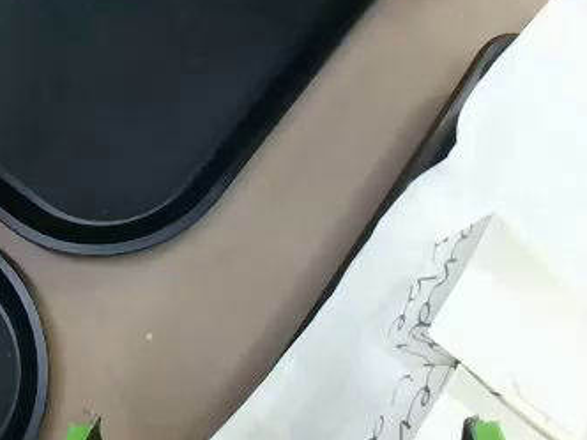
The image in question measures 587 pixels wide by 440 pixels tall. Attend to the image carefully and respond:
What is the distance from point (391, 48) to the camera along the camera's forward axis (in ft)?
0.906

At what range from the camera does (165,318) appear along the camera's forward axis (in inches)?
9.74

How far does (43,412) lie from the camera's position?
0.232 meters

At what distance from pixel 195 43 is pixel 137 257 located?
3.79 inches

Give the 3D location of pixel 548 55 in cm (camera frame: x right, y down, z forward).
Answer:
(11.7, -7.6, 27.4)

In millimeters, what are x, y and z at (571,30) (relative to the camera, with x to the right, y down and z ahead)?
(132, -91, 279)

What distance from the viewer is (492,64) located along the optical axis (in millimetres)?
271

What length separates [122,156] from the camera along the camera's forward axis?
25.7 centimetres

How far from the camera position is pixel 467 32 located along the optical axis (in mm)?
280

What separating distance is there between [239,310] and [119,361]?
5.2cm

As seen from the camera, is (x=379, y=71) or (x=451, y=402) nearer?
(x=451, y=402)

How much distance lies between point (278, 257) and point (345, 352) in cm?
4.6

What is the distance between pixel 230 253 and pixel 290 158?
0.152ft

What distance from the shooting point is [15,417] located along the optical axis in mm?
229

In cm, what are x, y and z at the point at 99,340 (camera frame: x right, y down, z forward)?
(-7.7, 4.7, 24.4)

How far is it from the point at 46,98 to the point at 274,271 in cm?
12.3

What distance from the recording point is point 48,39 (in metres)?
0.267

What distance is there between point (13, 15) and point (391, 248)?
19.8 cm

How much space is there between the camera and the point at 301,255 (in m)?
0.254
